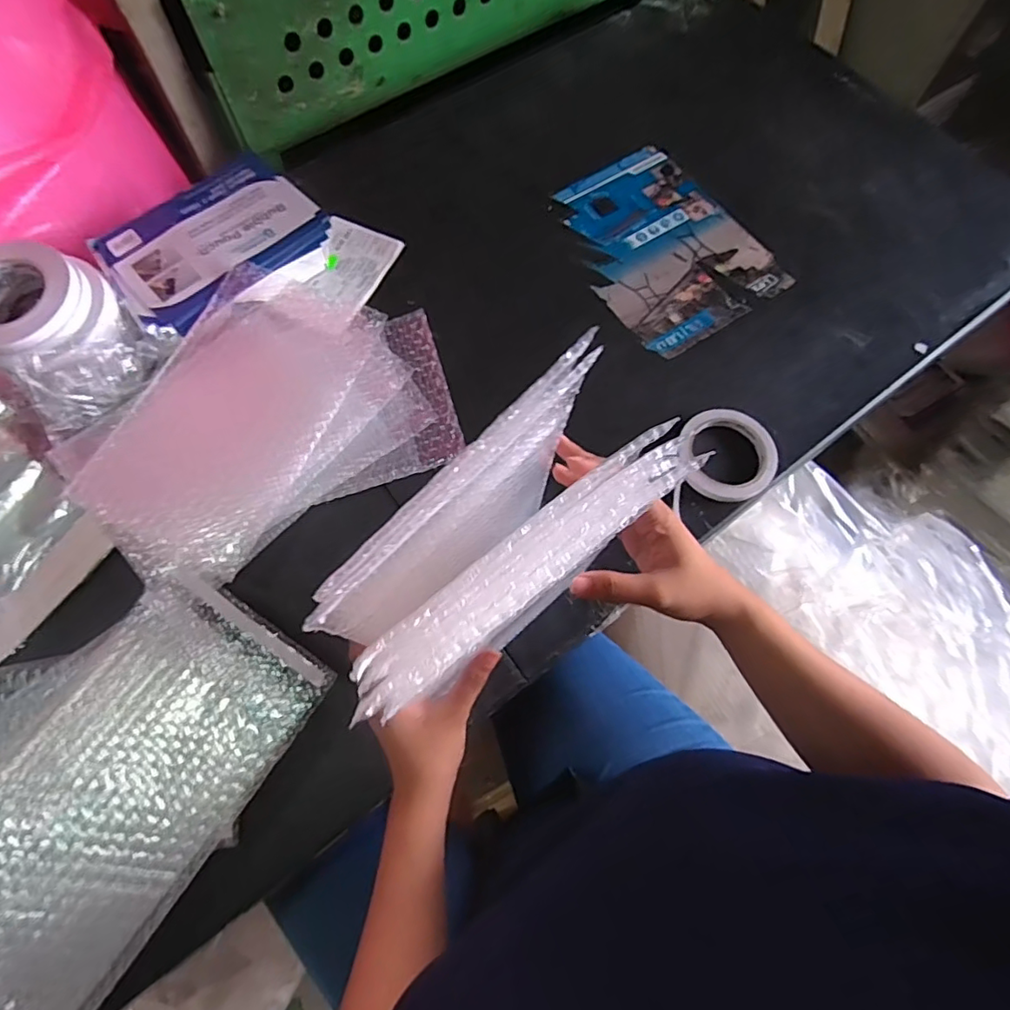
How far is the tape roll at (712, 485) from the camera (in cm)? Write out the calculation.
Edges: (688, 455), (778, 455)
True span ~ 9.5 cm
Apparent span = 778 - 688 = 90 px
Focal length ~ 560 px
Depth = focal length * true span / apparent span = 560 * 9.5 / 90 = 59.1 cm
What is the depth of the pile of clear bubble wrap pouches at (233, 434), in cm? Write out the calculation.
Edges: (78, 505), (425, 316)
True span ~ 40.6 cm
Apparent span = sqrt((425 - 78)**2 + (505 - 316)**2) = 395 px
Depth = focal length * true span / apparent span = 560 * 40.6 / 395 = 57.6 cm
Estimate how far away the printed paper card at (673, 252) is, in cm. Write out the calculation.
Edges: (619, 160), (721, 329)
True span ~ 24.5 cm
Apparent span = sqrt((721 - 619)**2 + (329 - 160)**2) = 197 px
Depth = focal length * true span / apparent span = 560 * 24.5 / 197 = 69.6 cm
